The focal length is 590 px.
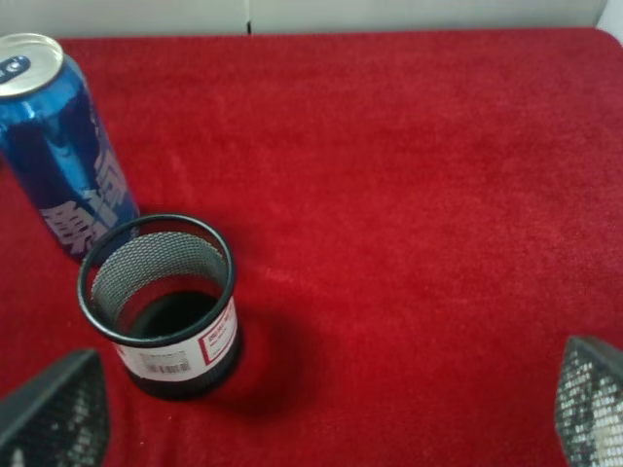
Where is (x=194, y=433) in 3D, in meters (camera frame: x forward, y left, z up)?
(0.382, 0.077, -0.128)

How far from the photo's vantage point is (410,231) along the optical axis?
0.483 m

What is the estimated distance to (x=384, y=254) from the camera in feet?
1.537

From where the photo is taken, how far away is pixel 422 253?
18.52 inches

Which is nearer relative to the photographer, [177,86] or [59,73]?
[59,73]

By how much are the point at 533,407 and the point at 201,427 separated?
22.0 cm

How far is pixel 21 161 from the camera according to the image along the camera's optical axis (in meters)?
0.357

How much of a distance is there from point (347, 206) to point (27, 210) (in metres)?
0.257

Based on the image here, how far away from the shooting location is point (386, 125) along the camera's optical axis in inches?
21.82

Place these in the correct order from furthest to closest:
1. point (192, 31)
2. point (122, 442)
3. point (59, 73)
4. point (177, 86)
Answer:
point (192, 31) > point (177, 86) > point (122, 442) > point (59, 73)

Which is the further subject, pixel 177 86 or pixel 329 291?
pixel 177 86

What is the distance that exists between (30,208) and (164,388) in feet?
0.669

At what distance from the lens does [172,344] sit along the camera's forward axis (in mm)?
327

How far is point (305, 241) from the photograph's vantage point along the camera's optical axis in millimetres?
473

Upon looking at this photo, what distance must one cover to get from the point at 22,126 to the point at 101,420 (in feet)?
0.914

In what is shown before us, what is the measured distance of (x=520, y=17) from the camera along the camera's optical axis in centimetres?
68.0

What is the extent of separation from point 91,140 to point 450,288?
0.274m

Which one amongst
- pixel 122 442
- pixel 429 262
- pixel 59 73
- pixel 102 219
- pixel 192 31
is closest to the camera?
pixel 59 73

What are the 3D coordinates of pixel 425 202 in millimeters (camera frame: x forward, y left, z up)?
(500, -94, 26)

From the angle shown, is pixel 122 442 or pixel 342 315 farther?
pixel 342 315

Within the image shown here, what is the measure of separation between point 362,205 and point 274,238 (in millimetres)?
81

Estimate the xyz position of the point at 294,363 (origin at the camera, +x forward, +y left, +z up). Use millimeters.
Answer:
(412, 14, -90)

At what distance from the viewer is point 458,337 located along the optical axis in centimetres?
42.8
